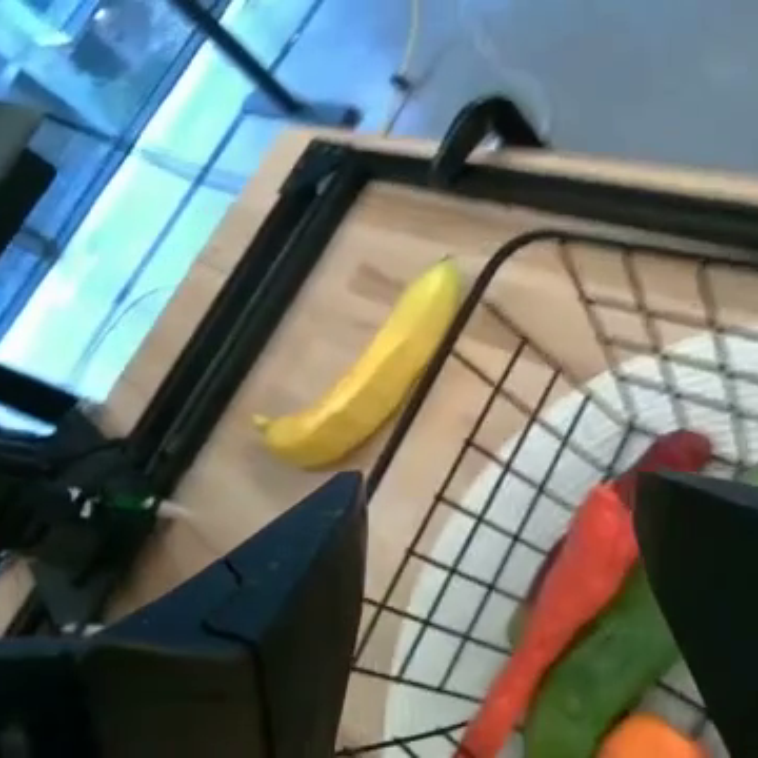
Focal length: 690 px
Report fingertip-to-red chili at pixel x=664, y=451 range. Measure in millimetres. Leave out the unit.

220

Give me the side offset to the carrot at pixel x=565, y=590, measured from the fingertips. Measure in millimetres. Leave out the unit. Count left as positive.

-39

Right or left: which way to slide the gripper toward the green cucumber at pixel x=607, y=653?

right

